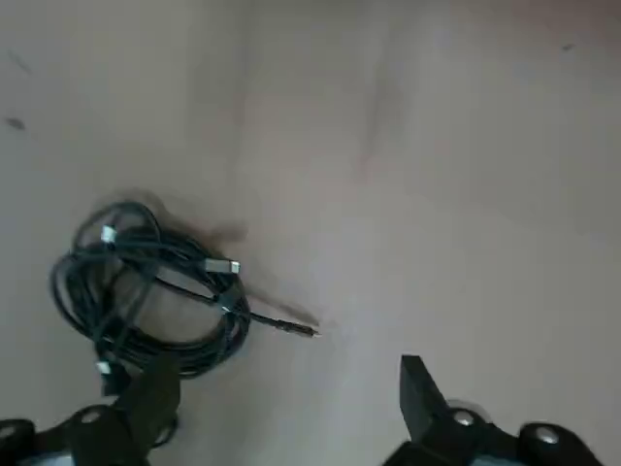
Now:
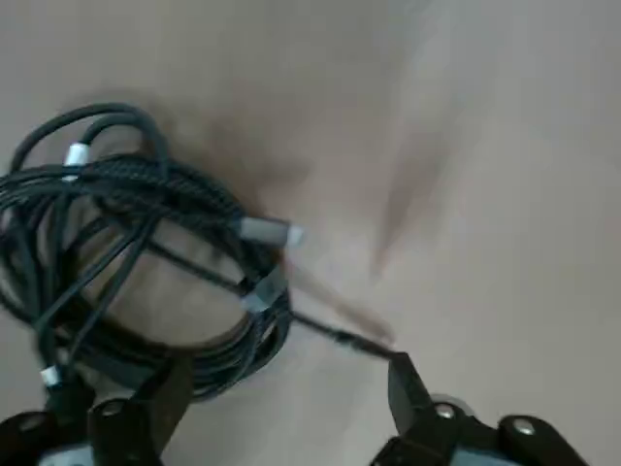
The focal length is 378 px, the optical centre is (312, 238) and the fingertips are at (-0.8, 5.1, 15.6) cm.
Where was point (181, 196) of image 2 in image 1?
[170, 248]
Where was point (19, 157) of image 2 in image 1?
[76, 240]
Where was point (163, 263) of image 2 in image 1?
[165, 290]
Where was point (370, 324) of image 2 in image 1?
[301, 315]
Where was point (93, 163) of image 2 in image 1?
[116, 234]
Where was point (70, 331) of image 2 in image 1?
[112, 339]
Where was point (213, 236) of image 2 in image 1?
[192, 271]
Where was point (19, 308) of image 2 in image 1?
[84, 328]
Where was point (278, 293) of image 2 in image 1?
[234, 302]
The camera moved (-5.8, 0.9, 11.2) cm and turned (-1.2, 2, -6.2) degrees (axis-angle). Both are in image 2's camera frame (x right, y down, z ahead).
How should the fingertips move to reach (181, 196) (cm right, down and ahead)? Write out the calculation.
Match in image 1: (170, 248)
Lens distortion: small
Corrected for the turn = (170, 248) rotated by (1.2, -2, 6.2) degrees = (155, 224)
Shift in y = 224 - 196 = 28 px
Pixels from centre = 224 - 238 = -14 px
Depth = (focal length * move down - pixels from centre * move ahead) / shift = (378 * 0.9 - (-14) * 11.2) / 28 = (340.2 - (-156.8)) / 28 = 497 / 28 = 17.8 cm
Right of the camera = (x - centre x) * depth / focal length = (181 - 312) * 17.8 / 378 = -6.2 cm
Down from the camera = (y - centre y) * depth / focal length = (196 - 238) * 17.8 / 378 = -2.0 cm
Offset = (right, down, depth) - fingertips = (-6.2, -2.0, 17.8) - (-0.8, 5.1, 15.6) = (-5.4, -7.1, 2.2) cm
Between the fingers? no
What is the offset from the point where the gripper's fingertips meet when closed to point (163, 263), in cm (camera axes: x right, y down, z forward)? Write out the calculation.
Match in image 1: (165, 290)
Lens distortion: small
Corrected for the turn = (165, 290) rotated by (1.2, -2, 6.2) degrees = (146, 266)
Shift in x = 146 - 163 = -17 px
Pixels from centre = 146 - 312 = -166 px
Depth = (focal length * move right - pixels from centre * move ahead) / shift = (378 * (-5.8) - (-166) * 11.2) / (-17) = (-2192.4 - (-1859.2)) / (-17) = -333.2 / (-17) = 19.6 cm
Right of the camera = (x - centre x) * depth / focal length = (163 - 312) * 19.6 / 378 = -7.7 cm
Down from the camera = (y - centre y) * depth / focal length = (263 - 238) * 19.6 / 378 = 1.3 cm
Offset = (right, down, depth) - fingertips = (-7.7, 1.3, 19.6) - (-0.8, 5.1, 15.6) = (-6.9, -3.8, 4.0) cm
Between the fingers? no
